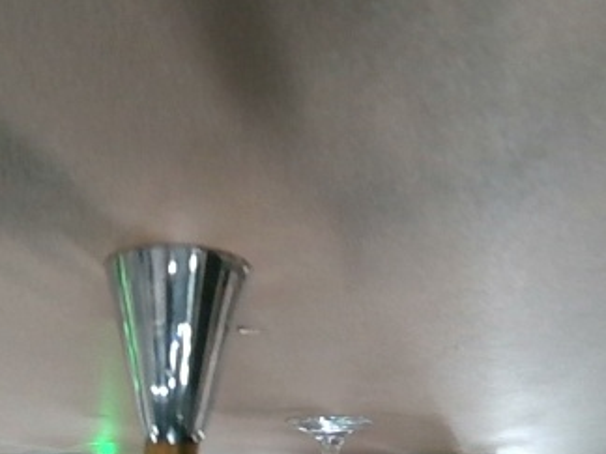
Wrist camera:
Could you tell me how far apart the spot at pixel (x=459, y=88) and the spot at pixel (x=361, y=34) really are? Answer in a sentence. In the real scene, the spot at pixel (x=459, y=88) and the spot at pixel (x=361, y=34) are separated by 2.2 centimetres, point to point.
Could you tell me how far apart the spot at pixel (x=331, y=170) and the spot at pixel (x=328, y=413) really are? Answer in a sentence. In the real scene, the spot at pixel (x=331, y=170) and the spot at pixel (x=328, y=413) are separated by 40.2 centimetres, point to point.
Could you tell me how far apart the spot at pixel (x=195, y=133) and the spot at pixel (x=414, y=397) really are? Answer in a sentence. In the real scene, the spot at pixel (x=195, y=133) and the spot at pixel (x=414, y=397) are separated by 34.2 centimetres, point to point.
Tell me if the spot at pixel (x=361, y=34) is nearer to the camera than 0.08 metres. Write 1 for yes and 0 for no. 0
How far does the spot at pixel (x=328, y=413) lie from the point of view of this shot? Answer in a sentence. The estimated depth of the spot at pixel (x=328, y=413) from the camera is 52.0 centimetres.
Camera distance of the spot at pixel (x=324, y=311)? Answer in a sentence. Seen from the camera, the spot at pixel (x=324, y=311) lies at a depth of 24.5 centimetres.
